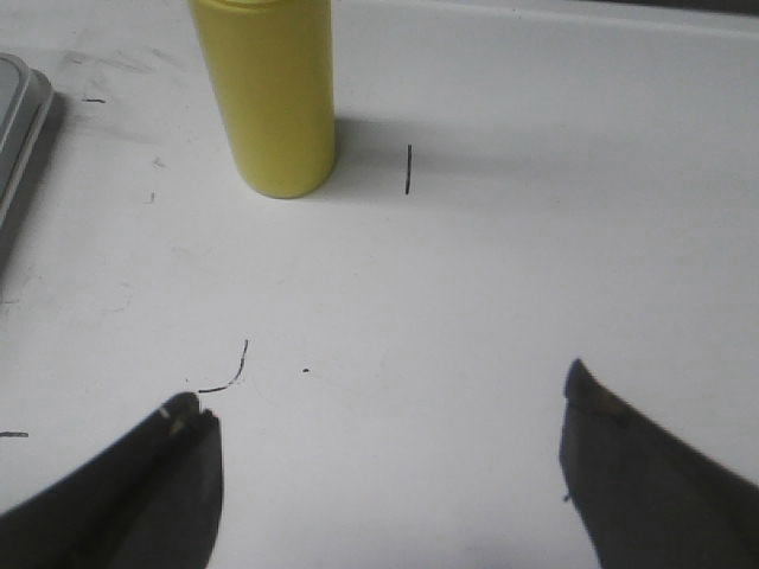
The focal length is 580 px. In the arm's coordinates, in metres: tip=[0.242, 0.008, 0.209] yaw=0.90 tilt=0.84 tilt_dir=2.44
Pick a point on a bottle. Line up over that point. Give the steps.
Bottle: pixel (267, 48)
Going straight down, the gripper lands at: (378, 519)
Error right in the image: about -0.046 m
Error up in the image: about 0.172 m
Image right, in the arm's axes = (cos(yaw), sin(yaw)) = (cos(0.90), sin(0.90)) = (0.622, 0.783)
Image up, in the arm's axes = (-sin(yaw), cos(yaw)) = (-0.783, 0.622)
Move = error right * image right + error up * image up = -0.046 * (0.622, 0.783) + 0.172 * (-0.783, 0.622) = (-0.163, 0.071) m
New position = tip + move = (0.242, 0.008) + (-0.163, 0.071) = (0.079, 0.079) m
Distance to move = sqrt((-0.163)^2 + 0.071^2) = 0.178 m
Lined up to begin with (within 0.02 m)? 0.178 >= 0.02, so no
